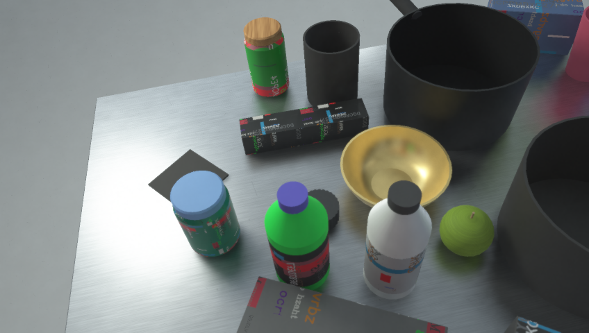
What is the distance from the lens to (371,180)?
2.035ft

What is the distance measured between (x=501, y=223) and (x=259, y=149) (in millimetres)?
339

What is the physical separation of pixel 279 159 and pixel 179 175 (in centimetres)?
14.7

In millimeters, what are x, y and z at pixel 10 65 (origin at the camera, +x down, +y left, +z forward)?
(-431, 1213, 1926)

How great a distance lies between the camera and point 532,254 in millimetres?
479

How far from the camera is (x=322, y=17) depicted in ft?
6.46

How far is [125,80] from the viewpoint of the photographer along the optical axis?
1800 mm

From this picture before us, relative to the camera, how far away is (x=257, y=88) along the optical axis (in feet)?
2.42

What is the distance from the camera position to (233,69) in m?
1.79

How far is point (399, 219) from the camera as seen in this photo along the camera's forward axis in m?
0.42

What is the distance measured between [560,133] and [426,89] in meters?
0.16

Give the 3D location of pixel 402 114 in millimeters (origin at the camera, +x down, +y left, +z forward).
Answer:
(-75, -154, 646)

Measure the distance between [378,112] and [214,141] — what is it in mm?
258

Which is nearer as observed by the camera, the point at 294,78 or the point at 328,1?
the point at 294,78

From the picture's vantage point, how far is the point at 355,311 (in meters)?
0.48

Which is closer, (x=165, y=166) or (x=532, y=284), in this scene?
(x=532, y=284)
